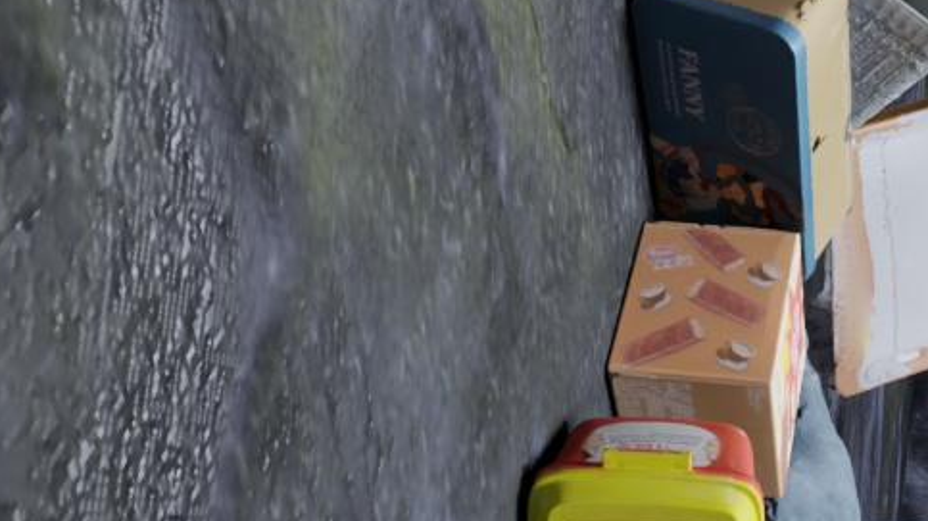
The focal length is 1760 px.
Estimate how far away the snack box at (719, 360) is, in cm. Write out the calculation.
Endpoints: (770, 229), (770, 499)
Physical span ≈ 13.0 cm
Apparent span = 499 - 229 = 270 px
Depth = focal length × physical span / apparent span = 1760 × 13.0 / 270 = 84.7 cm
